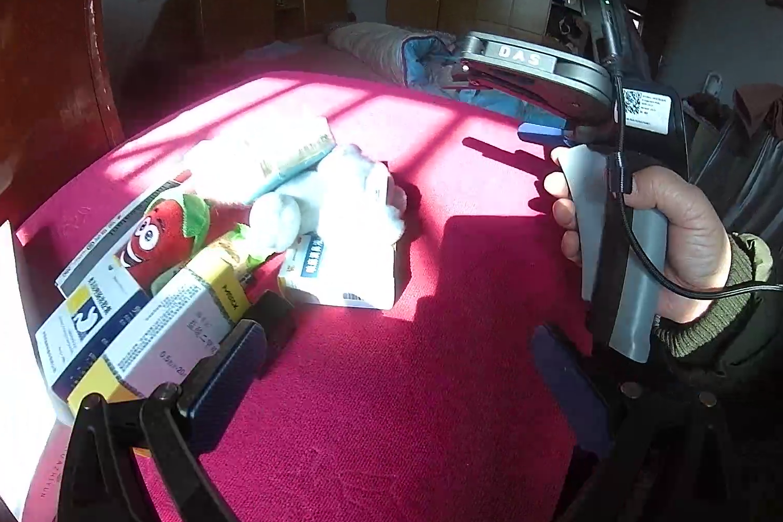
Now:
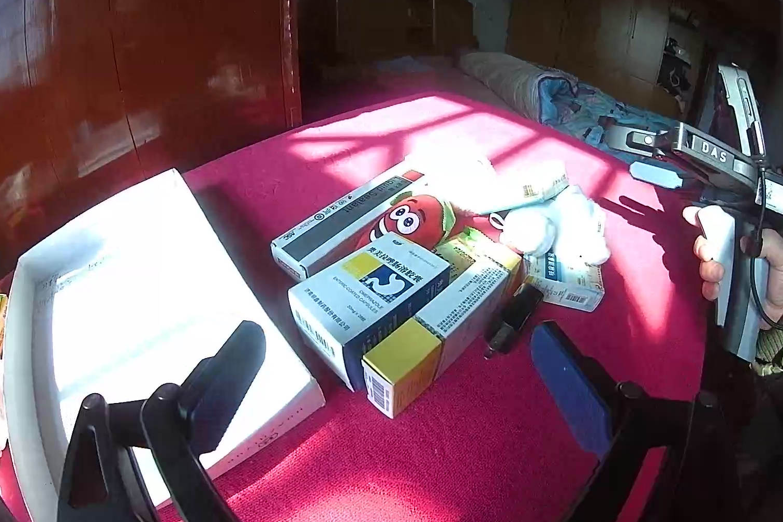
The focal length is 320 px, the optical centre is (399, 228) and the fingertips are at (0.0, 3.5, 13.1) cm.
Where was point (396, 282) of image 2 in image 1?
[92, 316]
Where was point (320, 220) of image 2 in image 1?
[90, 249]
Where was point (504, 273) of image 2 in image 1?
[201, 289]
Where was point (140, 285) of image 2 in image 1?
out of view
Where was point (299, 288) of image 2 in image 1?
[40, 331]
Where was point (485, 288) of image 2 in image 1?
[172, 313]
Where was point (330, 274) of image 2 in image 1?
[58, 314]
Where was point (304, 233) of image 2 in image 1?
[77, 266]
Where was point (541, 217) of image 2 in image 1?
[278, 199]
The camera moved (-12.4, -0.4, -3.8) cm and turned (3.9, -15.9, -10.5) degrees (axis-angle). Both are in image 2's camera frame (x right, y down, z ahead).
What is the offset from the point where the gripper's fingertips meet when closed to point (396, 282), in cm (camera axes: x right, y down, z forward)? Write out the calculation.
Same point in image 1: (92, 316)
Lens distortion: too large to triangulate
Depth ≈ 17.2 cm
Right of the camera = (x - centre x) × depth / focal length = (396 - 399) × 17.2 / 320 = -0.2 cm
Down from the camera = (y - centre y) × depth / focal length = (282 - 228) × 17.2 / 320 = 2.9 cm
Offset = (right, down, depth) - fingertips = (-0.2, 2.9, 17.2) - (0.0, 3.5, 13.1) = (-0.2, -0.6, 4.1) cm
Between the fingers? no
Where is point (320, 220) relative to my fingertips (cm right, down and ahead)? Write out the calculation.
Same point in image 1: (90, 249)
Lens distortion: too large to triangulate
Depth ≈ 25.7 cm
Right of the camera ≈ -6.5 cm
Down from the camera ≈ -0.6 cm
Offset = (right, down, depth) - fingertips = (-6.5, -0.6, 25.7) - (0.0, 3.5, 13.1) = (-6.5, -4.1, 12.6) cm
Between the fingers? no
